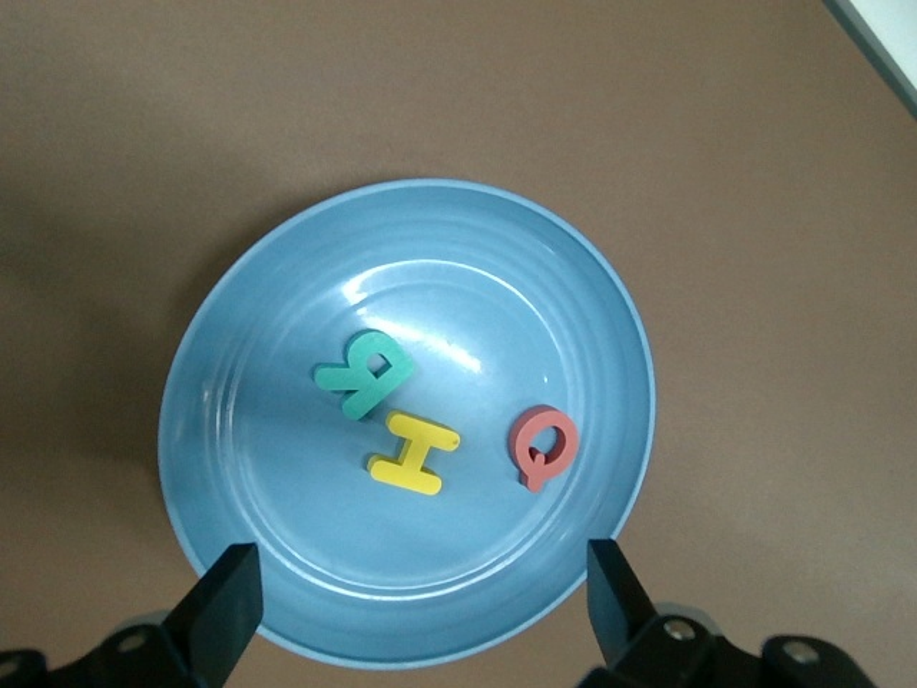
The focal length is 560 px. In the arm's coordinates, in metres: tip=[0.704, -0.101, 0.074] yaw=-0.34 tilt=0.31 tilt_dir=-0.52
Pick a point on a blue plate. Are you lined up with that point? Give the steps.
Blue plate: pixel (513, 318)
Spot straight below the gripper: (385, 468)
Gap right in the picture: about 0.059 m
Gap up in the picture: about 0.057 m
Picture right, in the arm's axes = (cos(yaw), sin(yaw)) = (cos(-0.34), sin(-0.34)) = (0.943, -0.333)
Picture up, in the arm's axes = (-sin(yaw), cos(yaw)) = (0.333, 0.943)
Move = gap right * picture right + gap up * picture up = 0.059 * (0.943, -0.333) + 0.057 * (0.333, 0.943) = (0.075, 0.034) m
Target = tip + move = (0.704, -0.101) + (0.075, 0.034) = (0.779, -0.067) m
Length of the move = sqrt(0.075^2 + 0.034^2) = 0.082 m
Lined up (within 0.02 m)? 0.082 >= 0.02, so no
